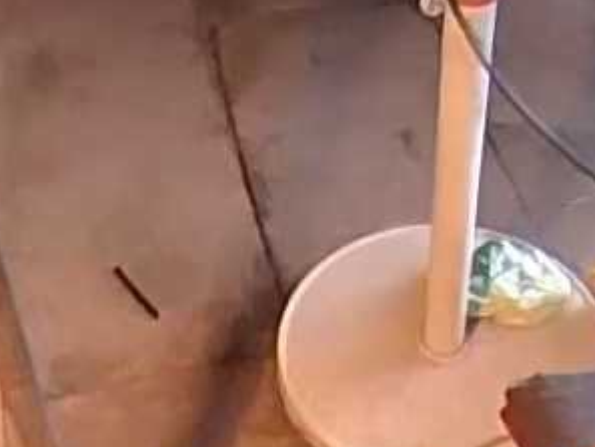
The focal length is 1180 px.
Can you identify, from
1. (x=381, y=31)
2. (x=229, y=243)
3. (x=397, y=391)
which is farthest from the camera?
(x=381, y=31)

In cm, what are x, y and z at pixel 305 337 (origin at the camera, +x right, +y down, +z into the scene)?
(0.8, 11.2, 115.5)

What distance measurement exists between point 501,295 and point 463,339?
6.7 cm

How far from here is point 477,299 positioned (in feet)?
3.807

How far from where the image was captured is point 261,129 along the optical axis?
4.683 ft

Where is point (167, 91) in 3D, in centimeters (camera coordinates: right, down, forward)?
(-16.5, -16.7, 149.1)

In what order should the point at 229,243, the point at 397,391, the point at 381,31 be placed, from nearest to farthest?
the point at 397,391 < the point at 229,243 < the point at 381,31

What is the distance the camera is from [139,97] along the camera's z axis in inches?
59.11

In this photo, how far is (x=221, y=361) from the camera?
4.097ft

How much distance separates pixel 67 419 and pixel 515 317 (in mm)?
482

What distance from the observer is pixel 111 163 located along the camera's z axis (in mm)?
1447

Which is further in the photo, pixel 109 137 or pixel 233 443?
pixel 109 137

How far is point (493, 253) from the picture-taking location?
1194mm

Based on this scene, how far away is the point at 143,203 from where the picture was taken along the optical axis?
55.42 inches

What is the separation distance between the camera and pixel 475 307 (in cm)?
115.8

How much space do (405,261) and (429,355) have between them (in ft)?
0.426

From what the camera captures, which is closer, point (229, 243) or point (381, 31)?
point (229, 243)

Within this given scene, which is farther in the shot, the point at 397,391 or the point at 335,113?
the point at 335,113

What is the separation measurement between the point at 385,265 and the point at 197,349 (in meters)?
0.229

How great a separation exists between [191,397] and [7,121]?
47.1cm

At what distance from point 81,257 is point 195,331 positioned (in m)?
0.197

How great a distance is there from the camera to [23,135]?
1.506 metres

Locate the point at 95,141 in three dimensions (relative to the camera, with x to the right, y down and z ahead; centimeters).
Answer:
(-25.5, -10.3, 148.1)
